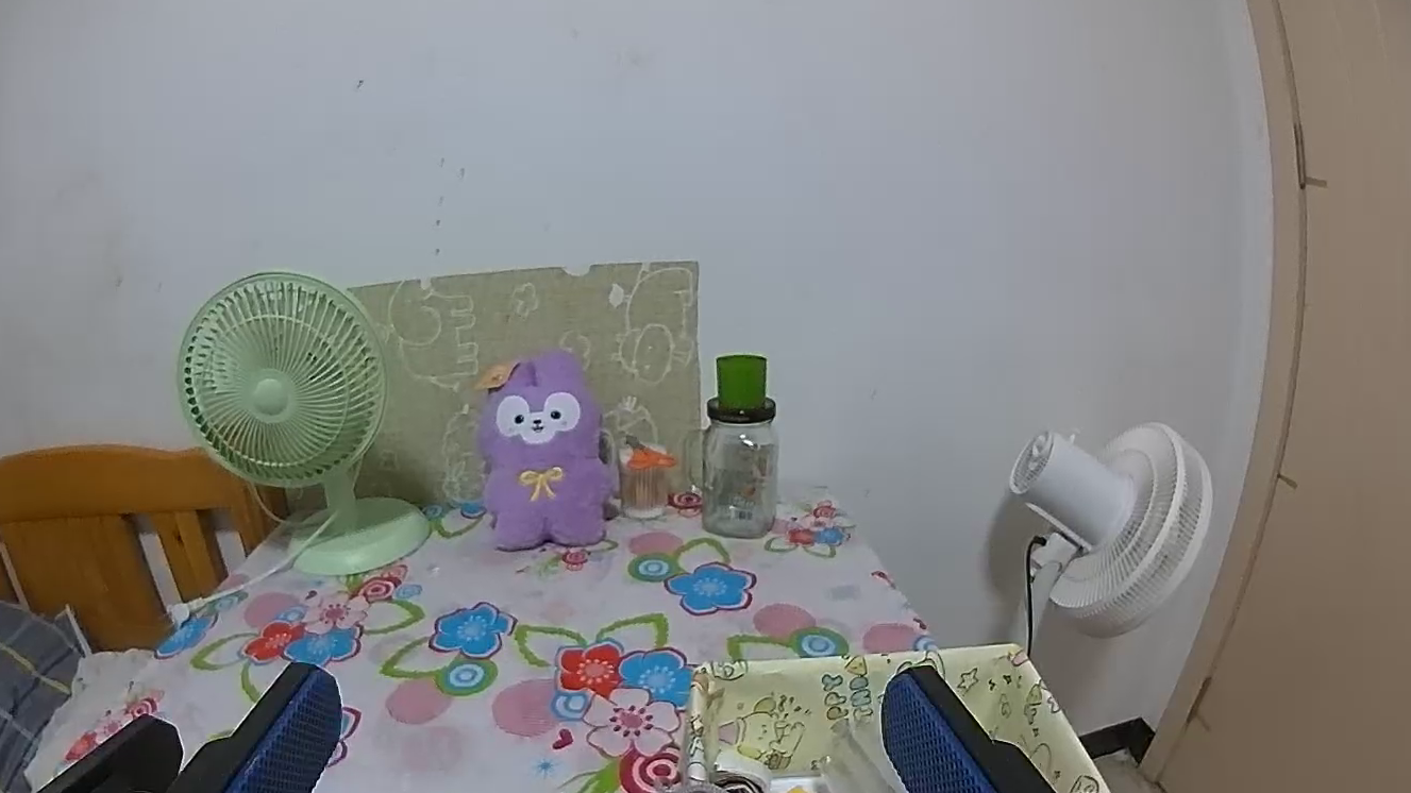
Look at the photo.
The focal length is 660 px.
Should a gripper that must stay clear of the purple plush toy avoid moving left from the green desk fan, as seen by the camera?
no
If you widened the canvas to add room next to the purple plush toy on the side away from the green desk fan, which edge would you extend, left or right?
right
